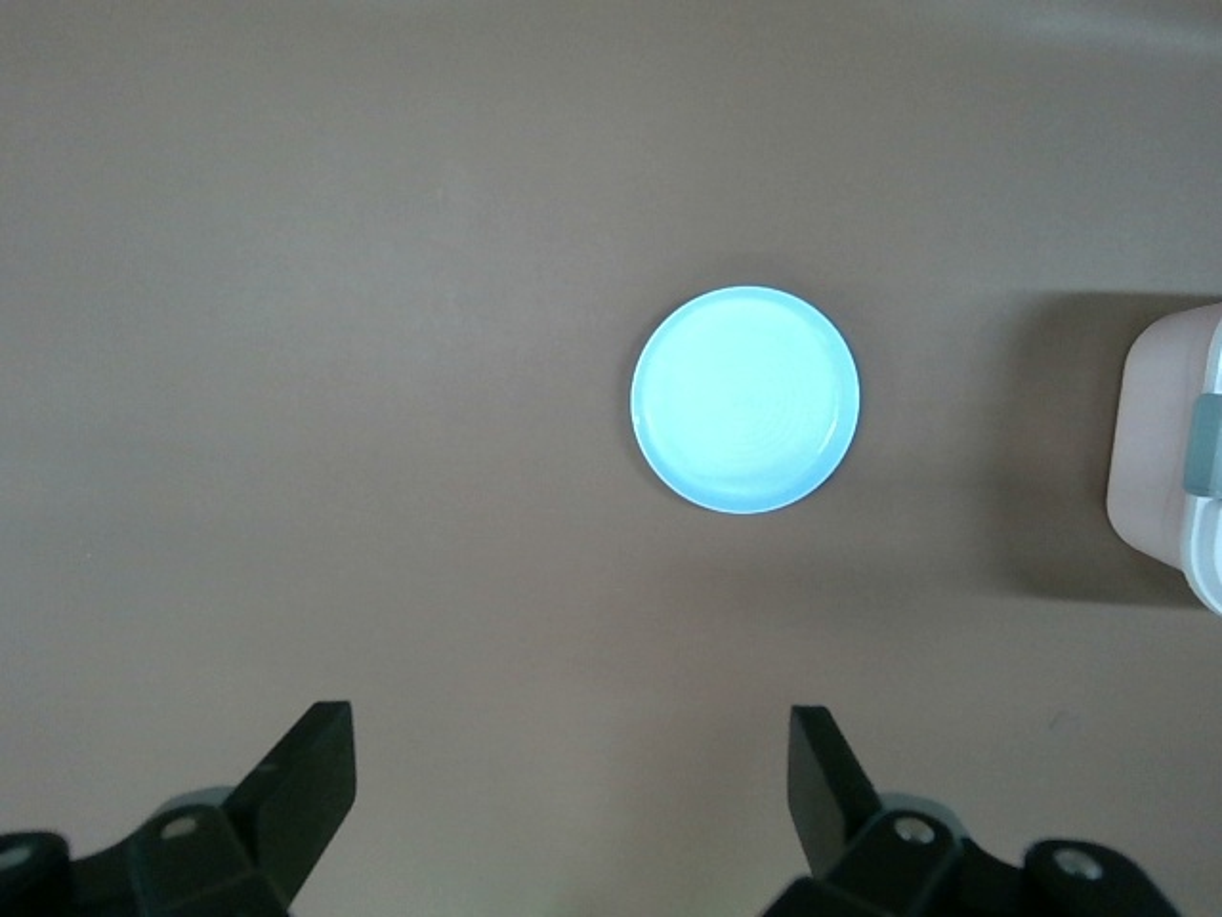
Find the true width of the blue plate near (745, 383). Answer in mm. about 184 mm
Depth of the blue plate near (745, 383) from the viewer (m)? about 0.611 m
